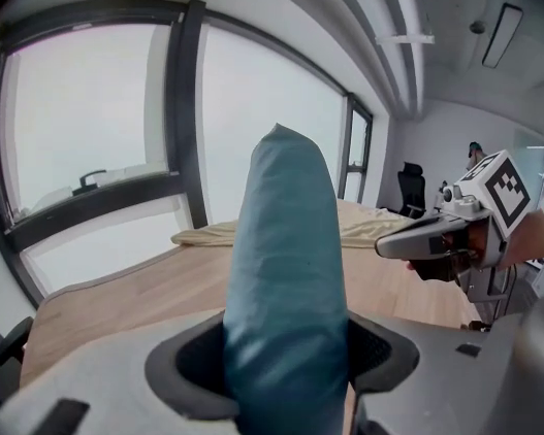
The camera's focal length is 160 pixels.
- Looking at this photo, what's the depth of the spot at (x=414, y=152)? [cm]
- The spot at (x=414, y=152) sits about 230.3 cm away.
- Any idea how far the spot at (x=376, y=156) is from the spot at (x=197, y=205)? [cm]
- That's roughly 273.3 cm.
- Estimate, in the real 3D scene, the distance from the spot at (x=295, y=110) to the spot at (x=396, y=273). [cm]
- Just about 127.4 cm.
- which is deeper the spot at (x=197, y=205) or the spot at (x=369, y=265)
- The spot at (x=197, y=205) is the more distant one.
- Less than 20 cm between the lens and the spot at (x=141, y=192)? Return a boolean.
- false
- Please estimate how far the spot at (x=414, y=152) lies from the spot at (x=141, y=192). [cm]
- ~397.1 cm
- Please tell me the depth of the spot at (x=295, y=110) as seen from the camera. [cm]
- I'd say 110.5 cm.
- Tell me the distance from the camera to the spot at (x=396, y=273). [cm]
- I'd estimate 31.1 cm.
